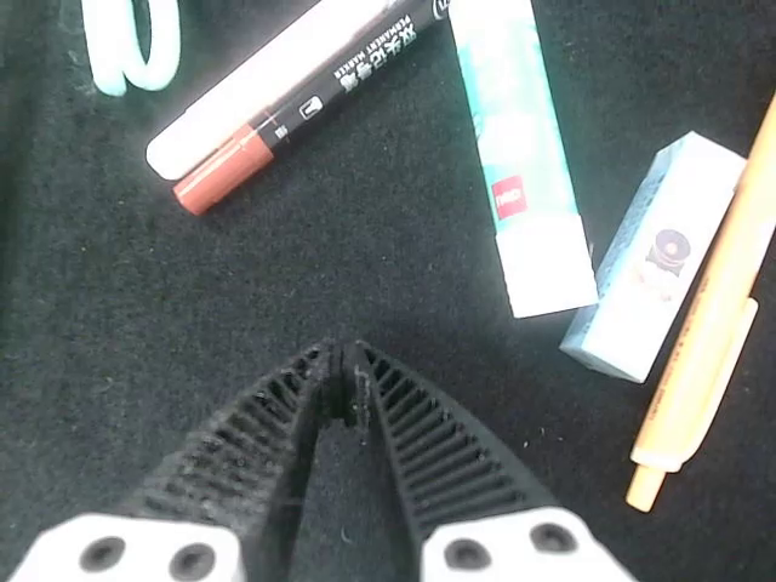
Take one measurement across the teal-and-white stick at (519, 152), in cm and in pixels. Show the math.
Actual size ≈ 1.8 cm
Opposite edges: (480, 161), (561, 144)
Size in the image = √((561 − 480)² + (161 − 144)²) = 83 px
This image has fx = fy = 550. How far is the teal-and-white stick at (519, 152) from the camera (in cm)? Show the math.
Depth = focal length × actual size ÷ size in the image = 550 × 1.8 ÷ 83 = 11.9 cm
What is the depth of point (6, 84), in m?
0.15
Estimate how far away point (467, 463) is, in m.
0.10
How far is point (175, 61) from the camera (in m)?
0.14
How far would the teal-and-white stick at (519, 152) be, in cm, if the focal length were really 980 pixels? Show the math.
Depth = focal length × actual size ÷ size in the image = 980 × 1.8 ÷ 83 = 21.3 cm
